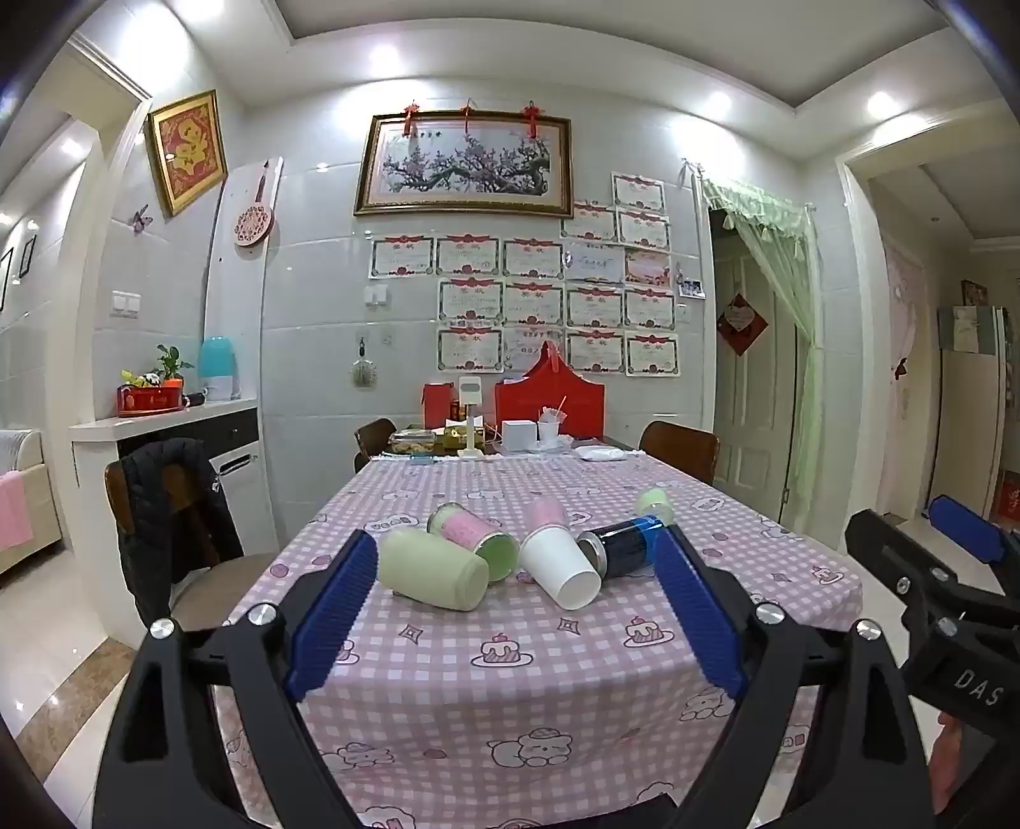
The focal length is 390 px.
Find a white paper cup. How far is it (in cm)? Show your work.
Pixel: (554, 559)
Edges: (540, 585), (581, 550)
Size in pixels = √((581 − 540)² + (585 − 550)²) = 54 px
Real size ≈ 5.8 cm
Depth = focal length × real size ÷ size in pixels = 390 × 5.8 ÷ 54 = 41.9 cm
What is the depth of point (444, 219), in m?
1.514
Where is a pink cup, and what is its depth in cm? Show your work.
Pixel: (543, 513)
Edges: (524, 516), (564, 510)
Size in pixels = √((564 − 524)² + (516 − 510)²) = 40 px
Real size ≈ 5.8 cm
Depth = focal length × real size ÷ size in pixels = 390 × 5.8 ÷ 40 = 56.5 cm
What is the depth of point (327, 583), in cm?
8.5
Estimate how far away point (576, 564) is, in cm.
39.3
